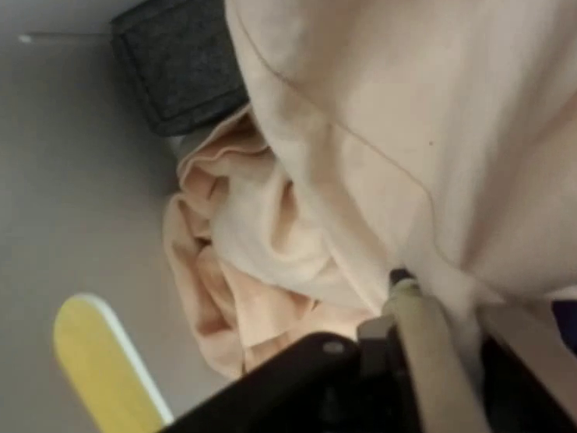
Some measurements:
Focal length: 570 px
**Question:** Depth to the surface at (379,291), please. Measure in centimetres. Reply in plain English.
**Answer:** I'd say 15.9 cm.

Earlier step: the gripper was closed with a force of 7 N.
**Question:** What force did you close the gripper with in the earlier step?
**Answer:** 7 N

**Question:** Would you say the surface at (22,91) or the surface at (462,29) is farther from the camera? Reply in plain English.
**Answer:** The surface at (22,91) is further away.

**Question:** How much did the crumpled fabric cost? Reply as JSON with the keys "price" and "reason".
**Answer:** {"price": null, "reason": "The price can't be told from a photo."}

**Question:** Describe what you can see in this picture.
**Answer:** A crumpled peach-coloured cloth lies on a grey surface beside a dark grey block-like object, with a yellow object with a rounded end at the lower left and parts of the gripper at the bottom.

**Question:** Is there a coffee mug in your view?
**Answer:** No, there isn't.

